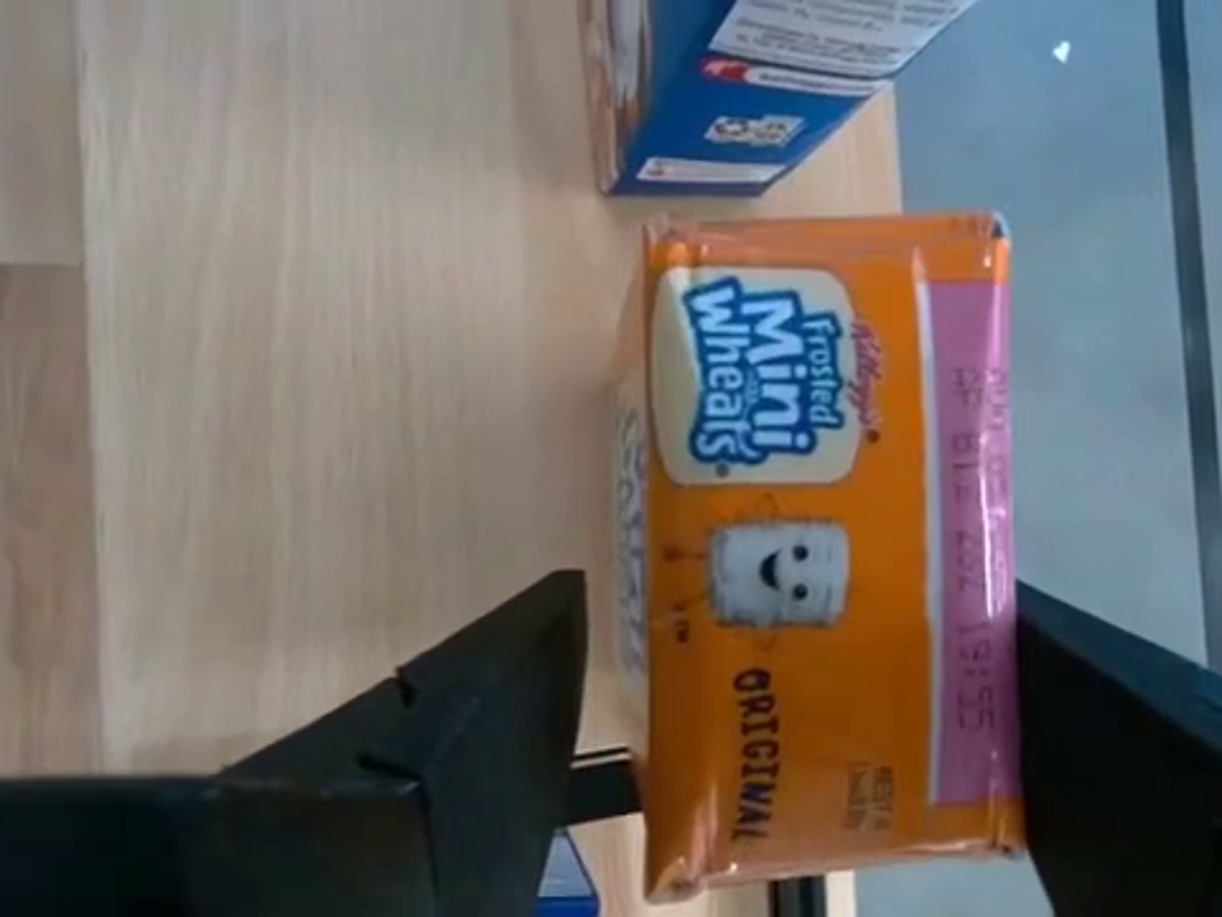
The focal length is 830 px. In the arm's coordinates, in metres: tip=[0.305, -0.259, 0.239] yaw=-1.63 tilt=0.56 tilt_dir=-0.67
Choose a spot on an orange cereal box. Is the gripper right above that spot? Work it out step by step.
Orange cereal box: pixel (815, 574)
Where the gripper would land: (782, 600)
Gap right in the picture ≈ -0.008 m, ignoring height (the point only appears right of the landing spot because of the viewpoint)
Gap up in the picture ≈ 0.005 m
Picture right, in the arm's axes = (cos(yaw), sin(yaw)) = (cos(-1.63), sin(-1.63)) = (-0.059, -0.998)
Picture up, in the arm's axes = (-sin(yaw), cos(yaw)) = (0.998, -0.059)
Move = gap right · picture right + gap up · picture up = -0.008 · (-0.059, -0.998) + 0.005 · (0.998, -0.059) = (0.005, 0.008) m
Target = tip + move = (0.305, -0.259) + (0.005, 0.008) = (0.310, -0.251) m
Length of the move = √(0.005² + 0.008²) = 0.009 m
Lined up (within 0.02 m)? 0.009 < 0.02, so yes
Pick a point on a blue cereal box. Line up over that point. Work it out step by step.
Blue cereal box: pixel (729, 80)
Where the gripper would land: (782, 600)
Gap right in the picture ≈ 0.004 m
Gap up in the picture ≈ 0.087 m
Picture right, in the arm's axes = (cos(yaw), sin(yaw)) = (cos(-1.63), sin(-1.63)) = (-0.059, -0.998)
Picture up, in the arm's axes = (-sin(yaw), cos(yaw)) = (0.998, -0.059)
Move = gap right · picture right + gap up · picture up = 0.004 · (-0.059, -0.998) + 0.087 · (0.998, -0.059) = (0.087, -0.009) m
Target = tip + move = (0.305, -0.259) + (0.087, -0.009) = (0.392, -0.268) m
Length of the move = √(0.087² + (-0.009)²) = 0.087 m
Already lined up (within 0.02 m)? 0.087 ≥ 0.02, so no
